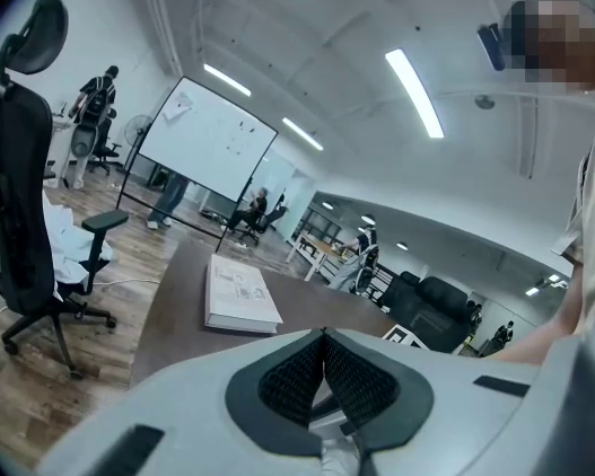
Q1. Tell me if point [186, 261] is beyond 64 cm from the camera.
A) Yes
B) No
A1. B) No

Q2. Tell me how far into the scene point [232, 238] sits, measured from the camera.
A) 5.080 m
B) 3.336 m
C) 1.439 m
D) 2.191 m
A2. B) 3.336 m

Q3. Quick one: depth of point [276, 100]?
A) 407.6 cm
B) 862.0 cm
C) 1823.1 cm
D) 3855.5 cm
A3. A) 407.6 cm

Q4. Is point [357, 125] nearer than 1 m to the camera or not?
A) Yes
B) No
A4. B) No

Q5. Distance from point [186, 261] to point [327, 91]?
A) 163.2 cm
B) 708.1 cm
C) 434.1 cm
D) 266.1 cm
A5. C) 434.1 cm

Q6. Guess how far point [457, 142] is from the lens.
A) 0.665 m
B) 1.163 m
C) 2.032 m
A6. C) 2.032 m

